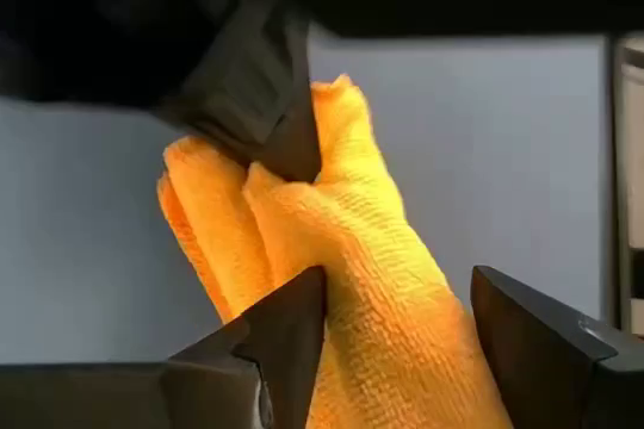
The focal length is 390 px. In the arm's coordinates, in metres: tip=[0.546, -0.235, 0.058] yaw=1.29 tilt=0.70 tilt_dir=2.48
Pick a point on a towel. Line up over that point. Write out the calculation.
Towel: pixel (371, 297)
Spot straight below the gripper: (398, 285)
Offset right in the image ≈ -0.009 m
Offset up in the image ≈ -0.004 m
Image right, in the arm's axes = (cos(yaw), sin(yaw)) = (cos(1.29), sin(1.29)) = (0.277, 0.961)
Image up, in the arm's axes = (-sin(yaw), cos(yaw)) = (-0.961, 0.277)
Move = offset right × image right + offset up × image up = -0.009 × (0.277, 0.961) + (-0.004) × (-0.961, 0.277) = (0.001, -0.010) m
New position = tip + move = (0.546, -0.235) + (0.001, -0.010) = (0.547, -0.245) m
Distance to move = √(0.001² + (-0.010)²) = 0.010 m
Lined up before moving (within 0.02 m)? 0.010 < 0.02, so yes
